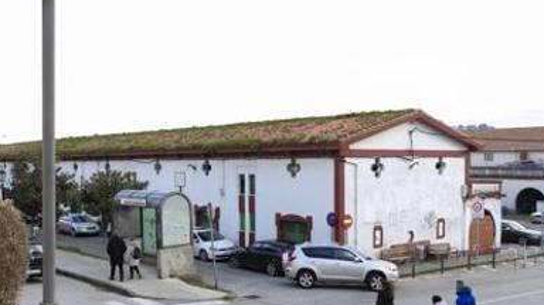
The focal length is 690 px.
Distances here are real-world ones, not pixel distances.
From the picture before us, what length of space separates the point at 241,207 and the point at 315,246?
8927 mm

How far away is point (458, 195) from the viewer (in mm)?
30948

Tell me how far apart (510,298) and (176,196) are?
1122cm

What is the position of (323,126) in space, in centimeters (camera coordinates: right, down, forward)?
(221, -109, 3013)

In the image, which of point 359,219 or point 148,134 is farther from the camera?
point 148,134

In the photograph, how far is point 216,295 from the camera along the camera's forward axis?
20.2 meters

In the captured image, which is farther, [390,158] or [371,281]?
[390,158]

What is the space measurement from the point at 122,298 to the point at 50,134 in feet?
46.7

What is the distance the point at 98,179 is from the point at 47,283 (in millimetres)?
27424

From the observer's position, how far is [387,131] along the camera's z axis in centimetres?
2808

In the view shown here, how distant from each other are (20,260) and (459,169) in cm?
2337

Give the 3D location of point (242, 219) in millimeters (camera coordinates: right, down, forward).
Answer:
(-1306, 2988, 30974)

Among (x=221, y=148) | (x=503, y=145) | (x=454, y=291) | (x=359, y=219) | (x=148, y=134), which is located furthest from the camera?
(x=503, y=145)

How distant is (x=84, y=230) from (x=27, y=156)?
5.15 m

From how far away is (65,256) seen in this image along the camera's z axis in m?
28.4

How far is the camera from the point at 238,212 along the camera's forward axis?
3121 cm

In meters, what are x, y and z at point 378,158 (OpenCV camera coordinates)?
(4.21, 0.23, 27.73)

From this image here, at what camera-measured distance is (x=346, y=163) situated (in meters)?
26.5

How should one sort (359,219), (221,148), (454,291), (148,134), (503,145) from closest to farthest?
(454,291) → (359,219) → (221,148) → (148,134) → (503,145)

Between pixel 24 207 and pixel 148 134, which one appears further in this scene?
pixel 148 134

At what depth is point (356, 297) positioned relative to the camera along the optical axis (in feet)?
67.3

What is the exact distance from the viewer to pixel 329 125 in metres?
30.1

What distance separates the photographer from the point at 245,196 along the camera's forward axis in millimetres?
30843
